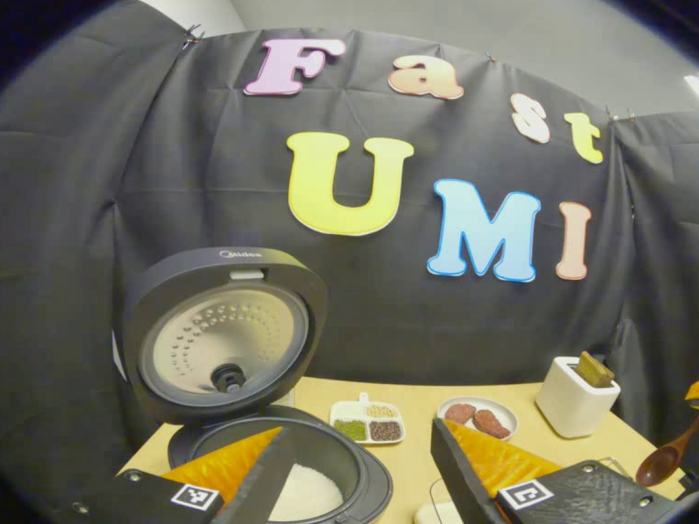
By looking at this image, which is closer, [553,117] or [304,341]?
[304,341]

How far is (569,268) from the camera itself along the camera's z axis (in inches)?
34.56

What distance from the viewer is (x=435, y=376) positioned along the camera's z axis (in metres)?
0.855

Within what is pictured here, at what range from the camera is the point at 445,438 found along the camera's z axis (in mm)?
107

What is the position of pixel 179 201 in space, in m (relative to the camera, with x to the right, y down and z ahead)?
(-0.516, -0.221, 0.771)

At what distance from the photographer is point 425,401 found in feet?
2.373

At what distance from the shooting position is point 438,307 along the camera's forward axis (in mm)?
843

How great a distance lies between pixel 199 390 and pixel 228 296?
0.543ft

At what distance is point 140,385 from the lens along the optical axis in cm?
22.4

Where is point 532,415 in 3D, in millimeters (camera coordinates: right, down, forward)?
(528, 488, 605)

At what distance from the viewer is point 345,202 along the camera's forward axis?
0.812m

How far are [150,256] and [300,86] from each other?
0.772m

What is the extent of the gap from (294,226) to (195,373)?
57.4 cm

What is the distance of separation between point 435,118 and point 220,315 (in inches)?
35.39

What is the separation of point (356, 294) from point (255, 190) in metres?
0.448

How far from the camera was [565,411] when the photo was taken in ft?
1.638

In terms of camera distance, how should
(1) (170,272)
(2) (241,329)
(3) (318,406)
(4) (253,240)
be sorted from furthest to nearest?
(4) (253,240) → (3) (318,406) → (2) (241,329) → (1) (170,272)

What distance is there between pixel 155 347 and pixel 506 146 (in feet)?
3.609

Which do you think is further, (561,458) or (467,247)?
(467,247)

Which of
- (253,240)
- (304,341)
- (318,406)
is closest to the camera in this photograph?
(304,341)

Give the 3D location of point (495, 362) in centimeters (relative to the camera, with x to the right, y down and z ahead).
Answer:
(50.8, 38.8, 86.8)

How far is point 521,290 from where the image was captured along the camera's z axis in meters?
0.862
